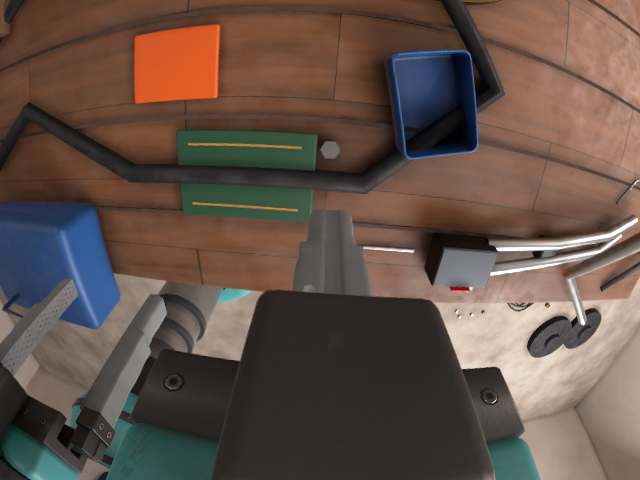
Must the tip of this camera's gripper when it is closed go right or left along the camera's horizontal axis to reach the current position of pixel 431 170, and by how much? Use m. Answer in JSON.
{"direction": "right", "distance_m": 0.152}

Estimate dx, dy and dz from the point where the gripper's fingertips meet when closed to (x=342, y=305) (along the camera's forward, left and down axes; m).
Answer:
(-0.120, 0.002, 0.019)

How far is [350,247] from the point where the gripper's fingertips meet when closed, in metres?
0.043

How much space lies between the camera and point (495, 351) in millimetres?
1698

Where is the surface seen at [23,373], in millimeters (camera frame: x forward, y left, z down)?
(1900, 3026, 1362)

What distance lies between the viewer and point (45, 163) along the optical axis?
0.406 meters

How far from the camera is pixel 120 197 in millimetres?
440

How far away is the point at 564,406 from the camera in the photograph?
2.231 metres

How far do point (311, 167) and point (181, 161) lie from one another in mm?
188

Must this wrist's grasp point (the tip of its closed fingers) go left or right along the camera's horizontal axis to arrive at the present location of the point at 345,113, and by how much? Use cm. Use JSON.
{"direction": "right", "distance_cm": 2.8}

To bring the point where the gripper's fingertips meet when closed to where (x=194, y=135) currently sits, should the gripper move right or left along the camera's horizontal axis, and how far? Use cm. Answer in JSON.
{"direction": "left", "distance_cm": 17.8}

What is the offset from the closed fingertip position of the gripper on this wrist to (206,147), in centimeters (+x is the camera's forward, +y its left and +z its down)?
(22.6, 16.2, -11.9)

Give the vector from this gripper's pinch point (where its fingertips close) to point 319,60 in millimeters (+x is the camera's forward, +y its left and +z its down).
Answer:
(177, 6, -217)

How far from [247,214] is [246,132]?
12.0 centimetres

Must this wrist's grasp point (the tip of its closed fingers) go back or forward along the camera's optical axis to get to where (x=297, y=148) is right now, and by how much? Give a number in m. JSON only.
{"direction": "forward", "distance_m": 0.225}

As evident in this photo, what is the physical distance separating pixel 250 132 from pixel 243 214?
0.121m

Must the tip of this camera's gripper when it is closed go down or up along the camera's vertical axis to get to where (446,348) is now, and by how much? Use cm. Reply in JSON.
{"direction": "down", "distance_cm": 2.5}

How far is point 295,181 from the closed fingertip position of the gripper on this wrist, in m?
0.248

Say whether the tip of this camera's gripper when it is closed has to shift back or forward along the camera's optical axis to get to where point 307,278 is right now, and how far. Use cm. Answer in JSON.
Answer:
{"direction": "back", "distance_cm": 6.1}

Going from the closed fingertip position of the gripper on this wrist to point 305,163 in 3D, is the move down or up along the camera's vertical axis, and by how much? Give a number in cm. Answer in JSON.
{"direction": "up", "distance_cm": 9.3}
